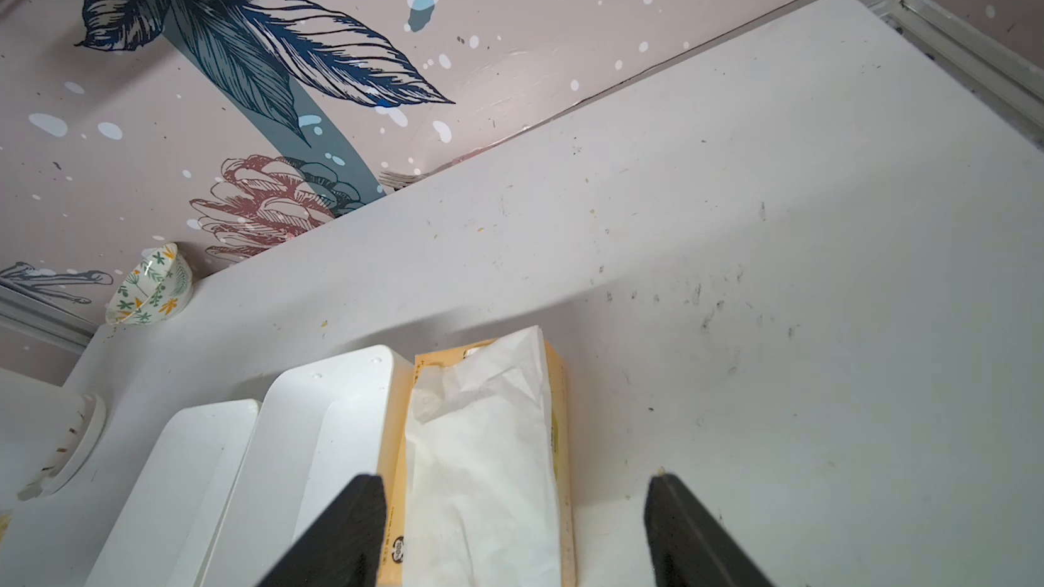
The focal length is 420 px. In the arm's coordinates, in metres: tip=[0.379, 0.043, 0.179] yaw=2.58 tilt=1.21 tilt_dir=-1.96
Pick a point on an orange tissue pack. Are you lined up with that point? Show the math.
Orange tissue pack: pixel (478, 469)
Going straight down, the gripper lands at: (653, 577)
Gap right in the image ≈ -0.071 m
Gap up in the image ≈ 0.039 m
Image right, in the arm's axes = (cos(yaw), sin(yaw)) = (cos(2.58), sin(2.58)) = (-0.846, 0.533)
Image up, in the arm's axes = (-sin(yaw), cos(yaw)) = (-0.533, -0.846)
Move = gap right * image right + gap up * image up = -0.071 * (-0.846, 0.533) + 0.039 * (-0.533, -0.846) = (0.039, -0.071) m
Target = tip + move = (0.379, 0.043) + (0.039, -0.071) = (0.418, -0.028) m
Length of the move = sqrt(0.039^2 + (-0.071)^2) = 0.081 m
Lined up (within 0.02 m)? 0.081 >= 0.02, so no
